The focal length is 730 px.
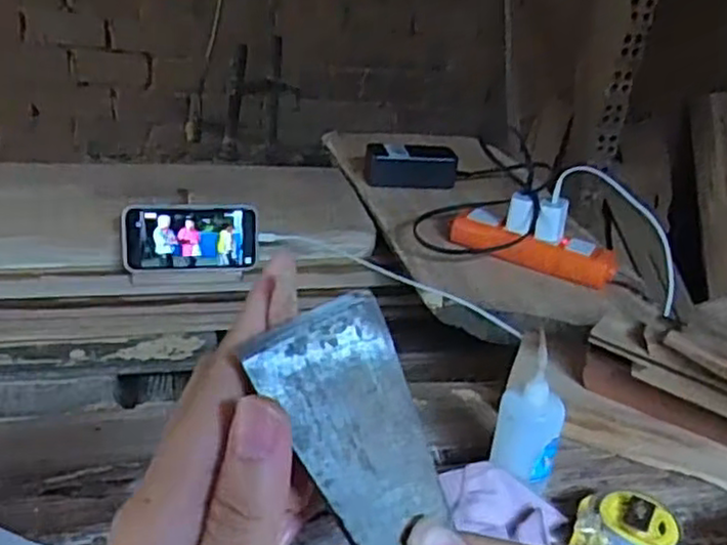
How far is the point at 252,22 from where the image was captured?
1.87m

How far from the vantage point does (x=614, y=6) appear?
1.93 metres

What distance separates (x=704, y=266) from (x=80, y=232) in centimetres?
190.6

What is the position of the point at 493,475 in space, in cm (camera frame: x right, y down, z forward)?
(9.9, 15.6, 56.0)

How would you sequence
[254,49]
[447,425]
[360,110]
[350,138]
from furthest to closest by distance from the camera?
[360,110]
[254,49]
[350,138]
[447,425]

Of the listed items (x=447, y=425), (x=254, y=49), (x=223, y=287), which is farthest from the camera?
(x=254, y=49)

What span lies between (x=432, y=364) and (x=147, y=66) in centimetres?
134.8

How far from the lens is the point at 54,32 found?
6.070 ft

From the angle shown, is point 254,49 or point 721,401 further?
point 254,49

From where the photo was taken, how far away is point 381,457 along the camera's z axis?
0.682ft

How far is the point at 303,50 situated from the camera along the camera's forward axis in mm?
1961

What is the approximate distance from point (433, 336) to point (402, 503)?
69.8 cm

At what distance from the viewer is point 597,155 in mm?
2042

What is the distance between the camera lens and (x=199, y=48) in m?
1.86

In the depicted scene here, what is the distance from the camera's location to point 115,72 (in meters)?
1.91

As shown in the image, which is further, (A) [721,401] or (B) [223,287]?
(B) [223,287]

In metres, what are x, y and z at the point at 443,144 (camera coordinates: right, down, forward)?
(0.124, -0.197, 1.128)

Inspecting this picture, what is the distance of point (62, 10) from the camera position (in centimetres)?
183.4

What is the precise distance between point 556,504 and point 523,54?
1681mm

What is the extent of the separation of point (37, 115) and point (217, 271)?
1.31m

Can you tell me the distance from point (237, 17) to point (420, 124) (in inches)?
23.08

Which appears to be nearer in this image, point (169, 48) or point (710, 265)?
point (169, 48)

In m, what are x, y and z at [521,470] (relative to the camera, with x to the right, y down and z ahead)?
(0.122, 0.153, 0.563)
